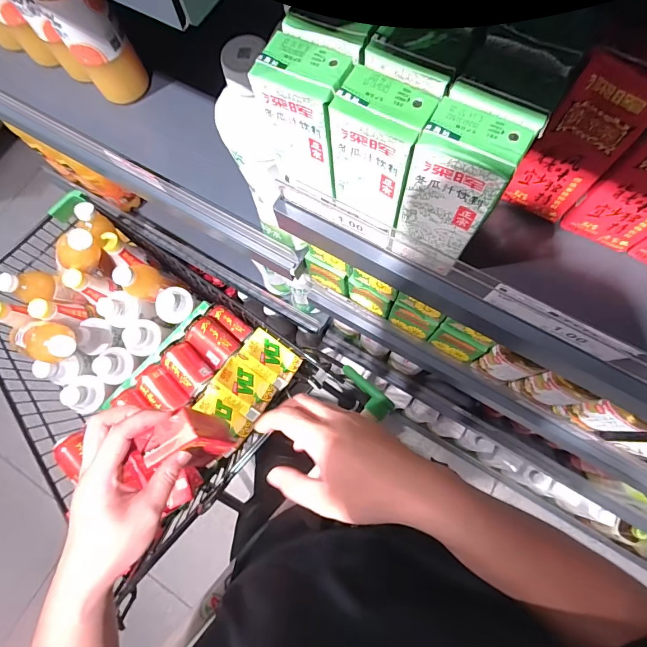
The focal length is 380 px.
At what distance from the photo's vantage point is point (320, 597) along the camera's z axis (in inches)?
10.95

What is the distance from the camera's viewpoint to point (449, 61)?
0.729 ft

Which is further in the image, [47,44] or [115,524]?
[47,44]

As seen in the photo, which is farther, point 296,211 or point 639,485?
point 639,485

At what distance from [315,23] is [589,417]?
516mm

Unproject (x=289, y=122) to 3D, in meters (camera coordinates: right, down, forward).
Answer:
(-0.024, -0.138, 0.259)

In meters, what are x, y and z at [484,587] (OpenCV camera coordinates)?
(0.130, 0.213, 0.304)

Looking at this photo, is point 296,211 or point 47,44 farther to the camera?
point 47,44

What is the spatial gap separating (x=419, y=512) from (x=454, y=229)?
215 millimetres

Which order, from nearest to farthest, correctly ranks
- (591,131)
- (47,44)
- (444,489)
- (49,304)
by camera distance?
(591,131) < (444,489) < (47,44) < (49,304)

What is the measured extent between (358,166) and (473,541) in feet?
0.93

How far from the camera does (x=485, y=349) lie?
472mm

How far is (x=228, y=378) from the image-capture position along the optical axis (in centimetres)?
67.0

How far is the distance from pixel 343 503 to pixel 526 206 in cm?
29.3

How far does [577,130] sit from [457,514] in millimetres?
289

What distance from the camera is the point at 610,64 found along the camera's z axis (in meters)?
0.22

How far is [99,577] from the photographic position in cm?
31.2

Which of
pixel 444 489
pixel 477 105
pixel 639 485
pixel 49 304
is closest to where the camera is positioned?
pixel 477 105

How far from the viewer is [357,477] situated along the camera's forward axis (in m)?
0.30

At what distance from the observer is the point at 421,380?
2.906ft

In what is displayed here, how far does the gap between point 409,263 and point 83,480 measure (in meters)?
0.33

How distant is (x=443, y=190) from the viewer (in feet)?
0.77

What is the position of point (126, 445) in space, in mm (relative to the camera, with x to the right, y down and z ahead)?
(-170, 105, 326)
